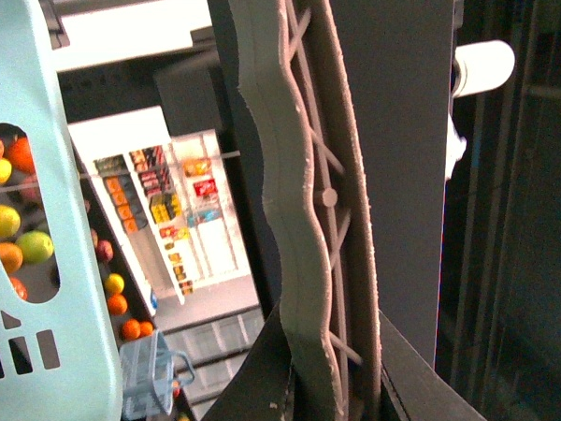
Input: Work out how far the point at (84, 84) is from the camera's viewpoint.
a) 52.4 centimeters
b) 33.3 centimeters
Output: a) 52.4 centimeters
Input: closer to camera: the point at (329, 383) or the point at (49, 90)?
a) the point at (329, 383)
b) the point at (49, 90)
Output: a) the point at (329, 383)
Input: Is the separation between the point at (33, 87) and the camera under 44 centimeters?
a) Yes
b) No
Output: a) Yes
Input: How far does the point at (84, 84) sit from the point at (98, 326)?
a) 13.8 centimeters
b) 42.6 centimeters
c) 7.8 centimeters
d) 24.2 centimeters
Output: b) 42.6 centimeters
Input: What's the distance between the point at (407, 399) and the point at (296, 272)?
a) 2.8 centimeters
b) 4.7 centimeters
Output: a) 2.8 centimeters
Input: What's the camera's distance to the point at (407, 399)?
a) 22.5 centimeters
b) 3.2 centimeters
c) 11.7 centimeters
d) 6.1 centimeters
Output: d) 6.1 centimeters
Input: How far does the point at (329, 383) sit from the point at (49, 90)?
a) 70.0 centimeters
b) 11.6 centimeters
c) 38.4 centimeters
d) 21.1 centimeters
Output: d) 21.1 centimeters
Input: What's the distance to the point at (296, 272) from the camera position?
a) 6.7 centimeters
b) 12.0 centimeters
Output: a) 6.7 centimeters
